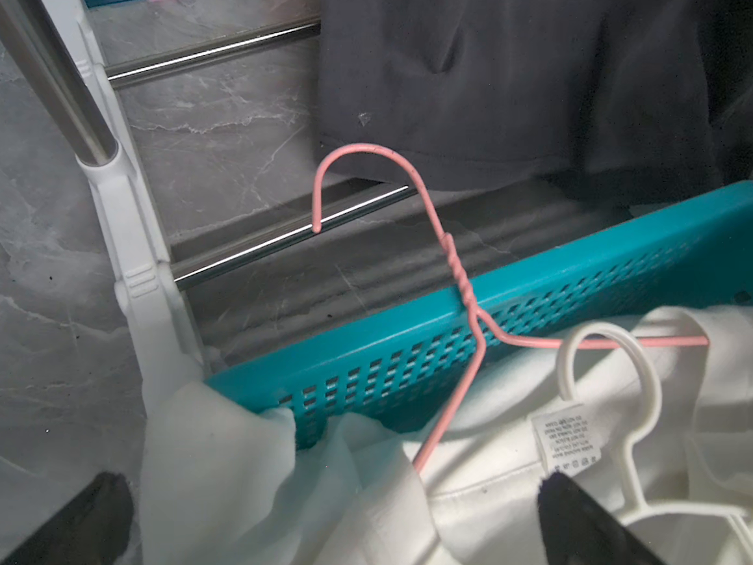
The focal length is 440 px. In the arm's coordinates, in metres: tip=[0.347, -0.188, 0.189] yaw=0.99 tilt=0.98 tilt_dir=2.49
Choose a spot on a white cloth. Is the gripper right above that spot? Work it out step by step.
White cloth: at (311, 541)
Spot straight below the gripper: (318, 500)
Offset right in the image ≈ -0.003 m
Offset up in the image ≈ -0.012 m
Image right, in the arm's axes = (cos(yaw), sin(yaw)) = (cos(0.99), sin(0.99)) = (0.549, 0.836)
Image up, in the arm's axes = (-sin(yaw), cos(yaw)) = (-0.836, 0.549)
Move = offset right × image right + offset up × image up = -0.003 × (0.549, 0.836) + (-0.012) × (-0.836, 0.549) = (0.008, -0.009) m
Target = tip + move = (0.347, -0.188) + (0.008, -0.009) = (0.355, -0.197) m
Length of the move = √(0.008² + (-0.009)²) = 0.012 m
Lined up (within 0.02 m)? 0.012 < 0.02, so yes
